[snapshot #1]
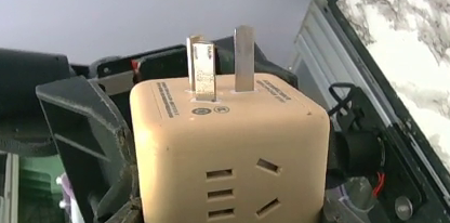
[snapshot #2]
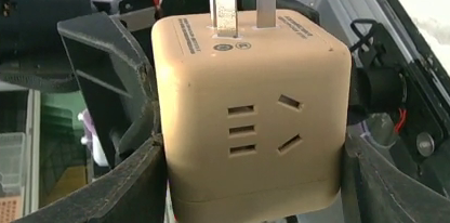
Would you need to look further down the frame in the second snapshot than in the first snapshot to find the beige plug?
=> no
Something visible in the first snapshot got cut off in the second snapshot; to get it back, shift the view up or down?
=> up
